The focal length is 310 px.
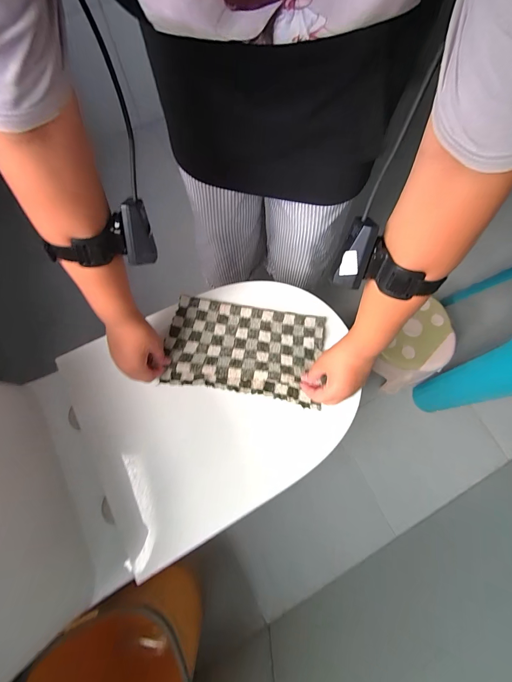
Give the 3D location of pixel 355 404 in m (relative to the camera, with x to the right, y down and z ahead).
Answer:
(0.164, 0.104, 0.514)

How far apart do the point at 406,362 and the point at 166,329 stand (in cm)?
62.7

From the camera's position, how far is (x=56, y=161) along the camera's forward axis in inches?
10.61

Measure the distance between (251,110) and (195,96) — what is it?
0.250 ft

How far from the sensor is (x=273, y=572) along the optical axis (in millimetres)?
865

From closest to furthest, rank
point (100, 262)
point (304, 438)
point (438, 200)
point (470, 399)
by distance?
point (438, 200)
point (100, 262)
point (304, 438)
point (470, 399)

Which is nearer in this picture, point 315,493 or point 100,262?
point 100,262

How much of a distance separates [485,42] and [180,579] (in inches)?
39.22

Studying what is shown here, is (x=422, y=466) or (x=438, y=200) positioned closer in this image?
(x=438, y=200)

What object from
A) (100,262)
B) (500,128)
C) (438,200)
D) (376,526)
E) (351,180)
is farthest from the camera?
(376,526)

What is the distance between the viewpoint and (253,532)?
37.12 inches

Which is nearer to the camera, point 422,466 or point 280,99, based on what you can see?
point 280,99

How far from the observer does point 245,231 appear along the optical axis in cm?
61.9

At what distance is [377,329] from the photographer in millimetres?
367

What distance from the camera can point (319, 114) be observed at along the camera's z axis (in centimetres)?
39.2

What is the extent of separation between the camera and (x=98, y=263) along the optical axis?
0.347m

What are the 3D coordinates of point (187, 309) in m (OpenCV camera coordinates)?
(-0.120, -0.055, 0.550)

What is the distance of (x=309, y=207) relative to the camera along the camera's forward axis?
51.0 centimetres

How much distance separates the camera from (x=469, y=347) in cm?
108.0

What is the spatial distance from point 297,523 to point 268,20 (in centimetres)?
106.4

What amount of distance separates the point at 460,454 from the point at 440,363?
13.65 inches

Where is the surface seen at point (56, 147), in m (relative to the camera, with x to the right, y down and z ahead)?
(-0.168, -0.164, 0.264)

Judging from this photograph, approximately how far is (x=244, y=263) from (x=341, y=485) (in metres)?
0.743
